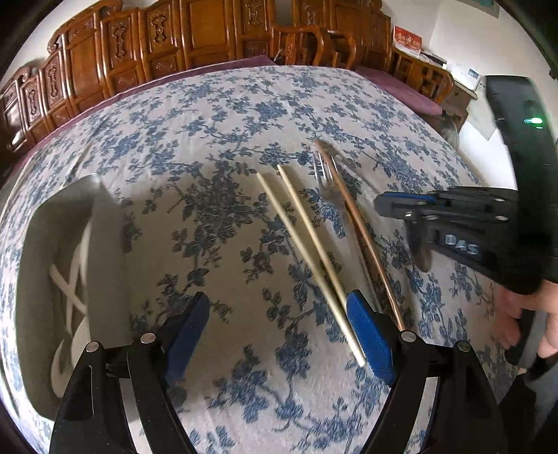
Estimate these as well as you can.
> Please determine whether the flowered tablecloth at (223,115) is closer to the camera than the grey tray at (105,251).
No.
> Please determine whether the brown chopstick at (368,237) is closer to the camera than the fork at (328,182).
Yes.
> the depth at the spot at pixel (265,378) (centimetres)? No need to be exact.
12
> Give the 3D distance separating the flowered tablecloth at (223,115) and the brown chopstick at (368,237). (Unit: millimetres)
259
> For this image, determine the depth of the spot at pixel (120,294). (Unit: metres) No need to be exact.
0.13
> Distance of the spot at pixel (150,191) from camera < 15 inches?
Yes.
